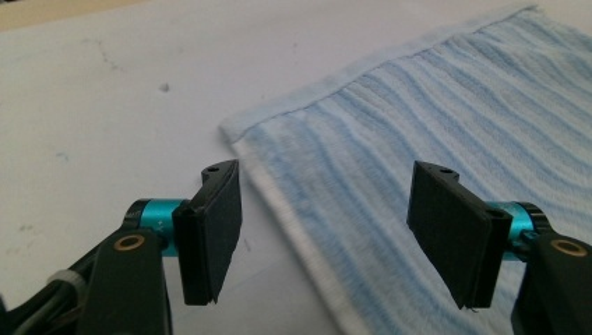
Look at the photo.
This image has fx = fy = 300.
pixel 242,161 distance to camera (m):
0.144
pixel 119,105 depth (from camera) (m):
0.159
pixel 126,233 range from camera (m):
0.067
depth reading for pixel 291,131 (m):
0.156
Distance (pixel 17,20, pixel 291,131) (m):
0.202
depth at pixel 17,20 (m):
0.199
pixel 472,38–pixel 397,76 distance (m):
0.077
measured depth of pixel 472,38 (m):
0.212
